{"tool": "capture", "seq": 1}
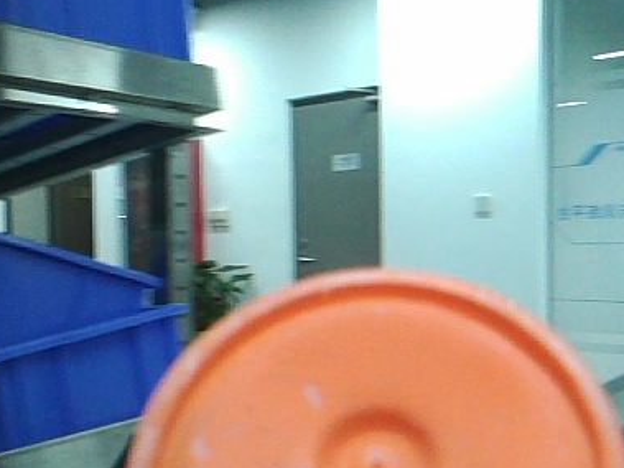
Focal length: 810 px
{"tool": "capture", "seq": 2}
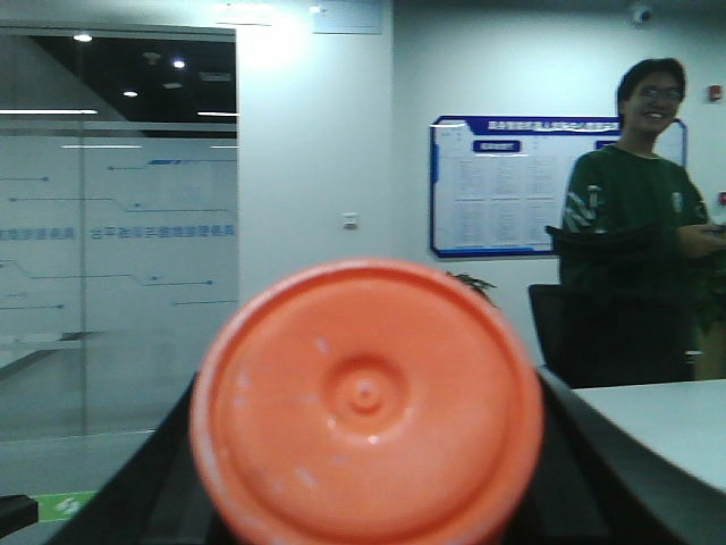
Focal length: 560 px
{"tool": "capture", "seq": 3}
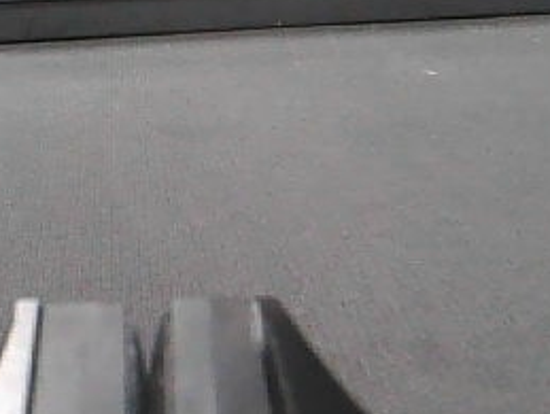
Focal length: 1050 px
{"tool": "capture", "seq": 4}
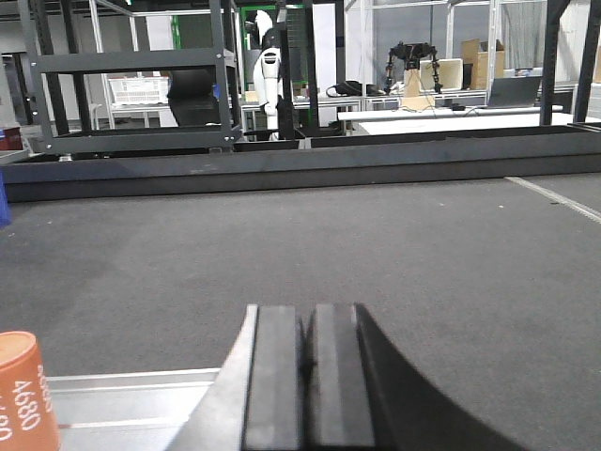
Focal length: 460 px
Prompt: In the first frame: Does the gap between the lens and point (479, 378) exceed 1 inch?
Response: Yes.

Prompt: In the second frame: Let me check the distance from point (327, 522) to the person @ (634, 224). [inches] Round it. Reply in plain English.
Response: The 3D distance between point (327, 522) and the person @ (634, 224) comes to 70 inches.

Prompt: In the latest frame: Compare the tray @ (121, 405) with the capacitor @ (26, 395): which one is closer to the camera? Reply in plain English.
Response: Of the two, the tray @ (121, 405) and the capacitor @ (26, 395), the one nearest the camera is the capacitor.

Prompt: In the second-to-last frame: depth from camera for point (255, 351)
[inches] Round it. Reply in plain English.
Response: Point (255, 351) appears at a camera distance of 4 inches.

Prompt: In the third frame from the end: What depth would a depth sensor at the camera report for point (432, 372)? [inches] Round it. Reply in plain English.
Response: Point (432, 372) lies at roughly 3 inches from the camera.

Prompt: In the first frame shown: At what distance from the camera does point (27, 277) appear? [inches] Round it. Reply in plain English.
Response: Point (27, 277) appears at a camera distance of 48 inches.

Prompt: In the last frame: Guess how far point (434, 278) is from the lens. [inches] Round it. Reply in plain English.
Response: The distance from the camera to point (434, 278) is 21 inches.

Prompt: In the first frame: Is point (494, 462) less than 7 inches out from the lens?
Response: Yes.

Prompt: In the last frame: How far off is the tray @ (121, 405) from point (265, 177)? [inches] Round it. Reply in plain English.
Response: The direct distance between point (265, 177) and the tray @ (121, 405) works out to 26 inches.

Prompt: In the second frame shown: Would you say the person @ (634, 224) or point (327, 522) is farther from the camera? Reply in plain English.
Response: In terms of distance to the camera, between the person @ (634, 224) and point (327, 522) the larger belongs to the person @ (634, 224).

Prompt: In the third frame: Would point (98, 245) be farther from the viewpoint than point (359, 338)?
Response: Yes.

